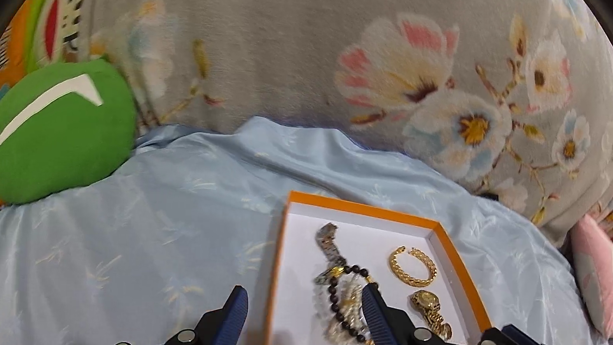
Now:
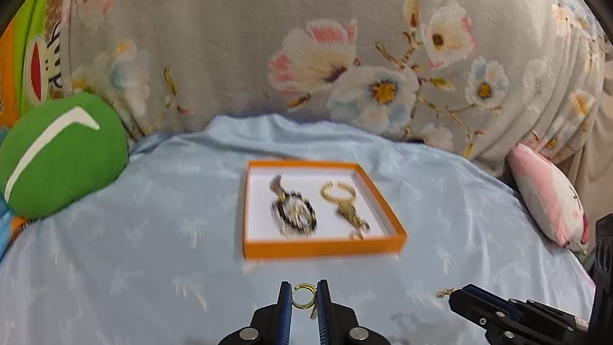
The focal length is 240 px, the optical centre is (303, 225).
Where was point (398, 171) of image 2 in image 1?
[478, 238]
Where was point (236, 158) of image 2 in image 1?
[272, 181]
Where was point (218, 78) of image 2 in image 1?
[266, 64]
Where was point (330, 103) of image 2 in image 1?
[408, 129]
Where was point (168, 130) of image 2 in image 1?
[189, 123]
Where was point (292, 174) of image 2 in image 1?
[350, 223]
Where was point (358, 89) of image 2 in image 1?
[445, 118]
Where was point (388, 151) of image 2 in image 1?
[470, 208]
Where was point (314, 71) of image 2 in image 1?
[398, 81]
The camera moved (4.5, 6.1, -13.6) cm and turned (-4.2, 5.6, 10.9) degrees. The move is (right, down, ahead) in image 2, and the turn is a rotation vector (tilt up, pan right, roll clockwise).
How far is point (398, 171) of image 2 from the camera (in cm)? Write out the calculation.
In image 1: (478, 238)
Lens distortion: too large to triangulate
Depth ≈ 46.4 cm
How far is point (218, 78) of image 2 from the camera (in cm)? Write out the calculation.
In image 1: (266, 64)
Lens distortion: too large to triangulate
Depth ≈ 41.0 cm
